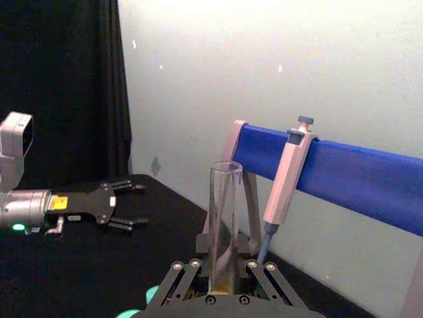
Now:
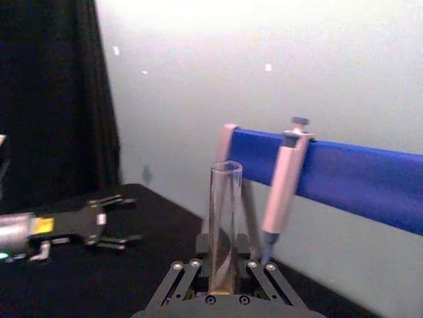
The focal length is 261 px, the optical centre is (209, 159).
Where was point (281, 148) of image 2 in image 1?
[286, 144]
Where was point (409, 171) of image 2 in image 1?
[402, 172]
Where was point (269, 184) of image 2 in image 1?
[272, 179]
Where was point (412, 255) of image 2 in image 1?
[405, 255]
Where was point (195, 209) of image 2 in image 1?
[200, 202]
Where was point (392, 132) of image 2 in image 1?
[394, 136]
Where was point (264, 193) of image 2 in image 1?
[267, 186]
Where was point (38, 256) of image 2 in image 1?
[55, 231]
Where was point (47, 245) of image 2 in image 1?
[62, 221]
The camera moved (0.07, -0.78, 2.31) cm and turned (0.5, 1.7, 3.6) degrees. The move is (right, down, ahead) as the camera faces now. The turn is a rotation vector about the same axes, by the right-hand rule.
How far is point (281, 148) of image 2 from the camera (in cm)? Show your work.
In image 1: (286, 144)
Lens distortion: small
Corrected for the turn = (286, 144) rotated by (-0.5, -1.7, -3.6) degrees = (277, 142)
Parallax in y = 142 - 148 = -6 px, too small to triangulate
Depth by eye ≈ 29.2 cm
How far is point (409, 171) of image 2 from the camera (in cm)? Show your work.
In image 1: (402, 172)
Lens distortion: small
Corrected for the turn = (402, 172) rotated by (-0.5, -1.7, -3.6) degrees = (391, 162)
Parallax in x = 391 - 409 = -18 px
Pixels from centre = 391 - 209 = 182 px
Depth = (focal length * move right - pixels from centre * move ahead) / parallax = (261 * 0.07 - 182 * 2.31) / (-18) = (18.27 - 420.42) / (-18) = -402.15 / (-18) = 22.3 cm
